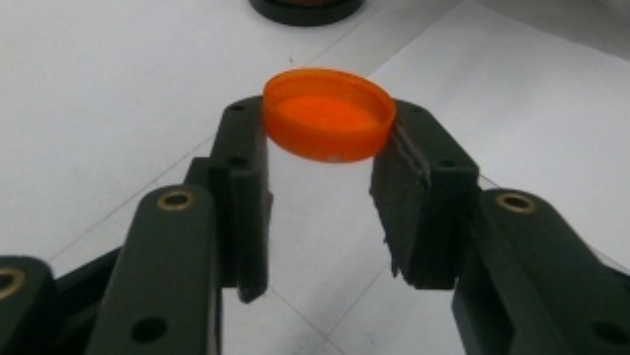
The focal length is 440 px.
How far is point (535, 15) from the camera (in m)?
0.244
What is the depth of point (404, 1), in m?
0.252
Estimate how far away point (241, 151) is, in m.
0.087
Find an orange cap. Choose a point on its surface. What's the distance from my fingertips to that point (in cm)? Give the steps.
Where the fingertips would meet: pixel (311, 158), depth ≈ 10.8 cm
Orange cap: pixel (331, 115), depth ≈ 10.8 cm
Ahead = object depth - fingertip depth = 10.8 - 10.8 = 0.0 cm
Right of the fingertips ≈ 0.5 cm
Down from the fingertips ≈ -1.1 cm
Straight-line distance = √(ahead² + right² + down²) = √(0.0² + 0.5² + (-1.1)²) = 1.2 cm
